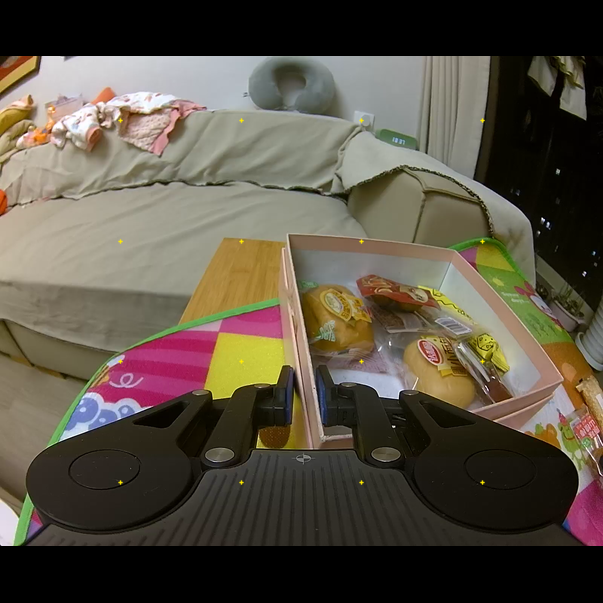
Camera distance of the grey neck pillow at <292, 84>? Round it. About 85 cm
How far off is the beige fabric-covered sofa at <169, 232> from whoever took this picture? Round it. About 55 cm
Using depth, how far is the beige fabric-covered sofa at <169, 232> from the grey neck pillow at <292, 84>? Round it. About 81 cm
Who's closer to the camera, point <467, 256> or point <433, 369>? Point <433, 369>
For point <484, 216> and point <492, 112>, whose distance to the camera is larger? Point <492, 112>
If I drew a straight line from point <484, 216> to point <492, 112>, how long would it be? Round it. About 51 cm
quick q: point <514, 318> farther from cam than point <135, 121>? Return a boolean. False
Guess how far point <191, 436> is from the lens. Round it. About 7 cm
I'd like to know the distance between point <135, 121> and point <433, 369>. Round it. About 115 cm
